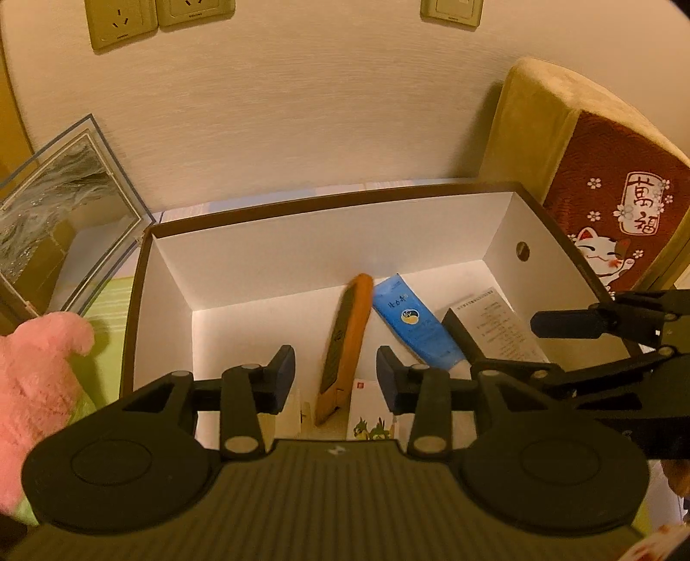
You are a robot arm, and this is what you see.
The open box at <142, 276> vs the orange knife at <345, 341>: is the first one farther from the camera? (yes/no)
No
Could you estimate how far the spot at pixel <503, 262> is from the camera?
The distance from the camera to the spot at pixel <503, 262> is 12.8 inches.
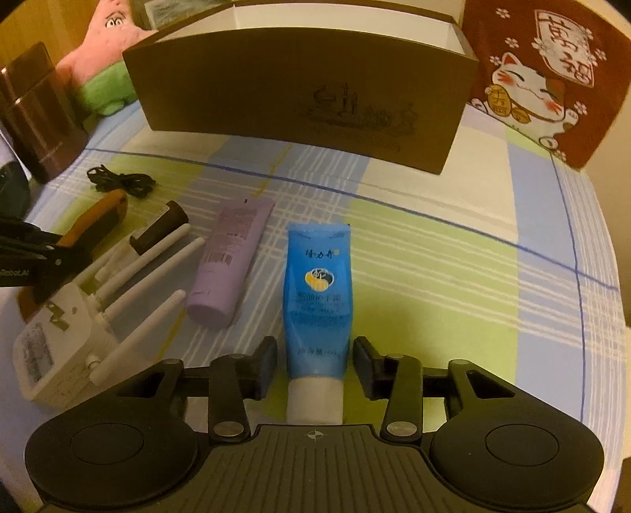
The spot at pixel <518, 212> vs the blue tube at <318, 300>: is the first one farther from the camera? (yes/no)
Yes
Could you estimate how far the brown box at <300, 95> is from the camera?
The distance from the camera to the brown box at <300, 95> is 8.6 inches.
